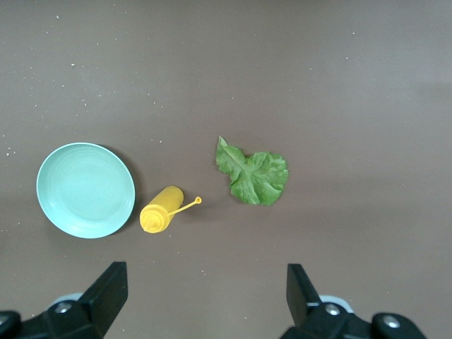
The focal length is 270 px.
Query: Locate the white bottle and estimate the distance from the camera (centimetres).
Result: Not visible
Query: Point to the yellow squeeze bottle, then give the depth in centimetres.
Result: (161, 211), 42.5 cm
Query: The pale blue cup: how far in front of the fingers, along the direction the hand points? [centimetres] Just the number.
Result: No pale blue cup in this image
